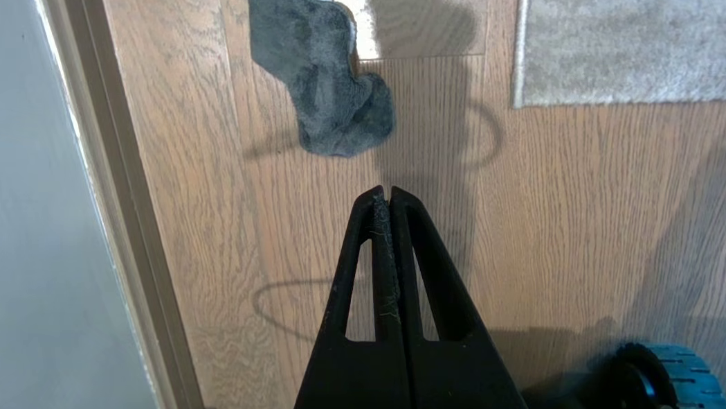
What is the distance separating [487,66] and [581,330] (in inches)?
13.79

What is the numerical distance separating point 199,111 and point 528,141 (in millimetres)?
348

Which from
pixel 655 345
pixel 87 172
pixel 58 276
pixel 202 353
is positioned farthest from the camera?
pixel 202 353

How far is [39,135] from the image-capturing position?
1.221ft

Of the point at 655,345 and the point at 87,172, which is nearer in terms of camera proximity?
the point at 87,172

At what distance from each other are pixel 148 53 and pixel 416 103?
27.7 cm

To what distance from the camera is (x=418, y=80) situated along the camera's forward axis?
18.23 inches

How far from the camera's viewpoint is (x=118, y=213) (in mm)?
459

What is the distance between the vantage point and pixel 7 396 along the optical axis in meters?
0.33

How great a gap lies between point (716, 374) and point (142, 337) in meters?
0.72

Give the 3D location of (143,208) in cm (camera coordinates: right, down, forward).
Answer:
(-24.8, 0.5, 50.4)

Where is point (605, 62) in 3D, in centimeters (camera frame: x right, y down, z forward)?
(23.1, -13.4, 44.3)

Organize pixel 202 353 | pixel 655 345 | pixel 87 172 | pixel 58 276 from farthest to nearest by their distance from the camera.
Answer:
pixel 202 353 > pixel 655 345 > pixel 87 172 > pixel 58 276

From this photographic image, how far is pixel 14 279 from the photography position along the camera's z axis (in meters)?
0.34

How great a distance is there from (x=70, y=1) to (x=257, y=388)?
0.51 meters

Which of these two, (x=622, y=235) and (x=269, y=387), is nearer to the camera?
(x=622, y=235)

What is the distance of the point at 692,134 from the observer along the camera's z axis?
0.47 metres

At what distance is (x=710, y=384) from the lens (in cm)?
47.0

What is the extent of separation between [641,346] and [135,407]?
590mm

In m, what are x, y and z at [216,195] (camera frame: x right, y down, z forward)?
(-0.167, -0.009, 0.516)

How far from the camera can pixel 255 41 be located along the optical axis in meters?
0.42

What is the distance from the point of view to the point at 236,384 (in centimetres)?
62.5

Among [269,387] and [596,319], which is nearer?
[596,319]
